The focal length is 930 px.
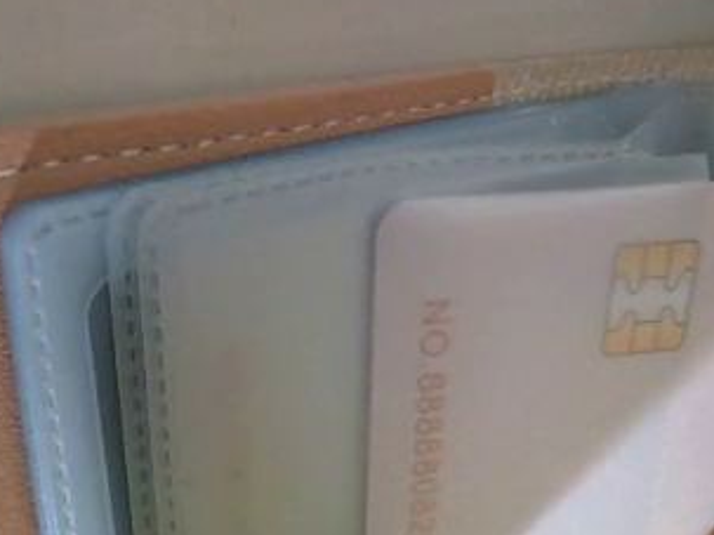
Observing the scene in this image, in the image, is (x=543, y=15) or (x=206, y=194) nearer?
(x=206, y=194)

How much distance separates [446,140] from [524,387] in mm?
25

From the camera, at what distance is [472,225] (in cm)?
8.2

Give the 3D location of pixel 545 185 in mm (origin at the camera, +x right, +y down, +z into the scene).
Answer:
(17, -7, 86)

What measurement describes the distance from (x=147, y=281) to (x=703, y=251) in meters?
0.053

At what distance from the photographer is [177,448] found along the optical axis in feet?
0.249

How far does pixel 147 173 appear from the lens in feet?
0.232

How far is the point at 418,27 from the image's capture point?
0.083m

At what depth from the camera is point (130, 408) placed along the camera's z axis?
7.3 cm

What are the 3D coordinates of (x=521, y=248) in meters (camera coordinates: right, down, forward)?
(0.015, -0.002, 0.084)

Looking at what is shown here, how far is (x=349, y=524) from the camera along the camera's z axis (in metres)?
0.089

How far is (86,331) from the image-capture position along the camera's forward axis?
69 millimetres

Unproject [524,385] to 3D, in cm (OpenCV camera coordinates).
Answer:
(1.6, 1.1, 8.8)

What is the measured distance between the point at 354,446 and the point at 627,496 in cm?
3.2

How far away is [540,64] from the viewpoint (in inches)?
3.63

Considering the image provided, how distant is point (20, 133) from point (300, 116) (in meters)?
0.023

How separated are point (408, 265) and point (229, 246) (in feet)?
0.055

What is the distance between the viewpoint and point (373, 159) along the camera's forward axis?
3.07 inches

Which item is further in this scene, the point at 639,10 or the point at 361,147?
the point at 639,10

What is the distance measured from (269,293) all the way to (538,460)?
3.4 cm
